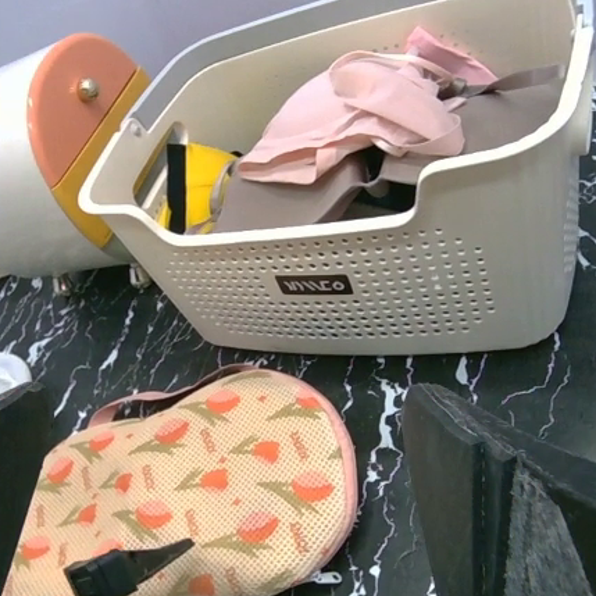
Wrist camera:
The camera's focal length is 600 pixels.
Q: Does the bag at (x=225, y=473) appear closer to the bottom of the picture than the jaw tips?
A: yes
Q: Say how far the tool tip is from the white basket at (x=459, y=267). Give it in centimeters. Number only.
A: 28
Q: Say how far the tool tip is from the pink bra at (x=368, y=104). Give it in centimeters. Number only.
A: 36
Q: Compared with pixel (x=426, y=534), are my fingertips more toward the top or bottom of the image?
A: top
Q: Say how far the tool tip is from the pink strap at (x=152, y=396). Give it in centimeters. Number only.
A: 43
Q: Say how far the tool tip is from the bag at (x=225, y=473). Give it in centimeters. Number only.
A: 31
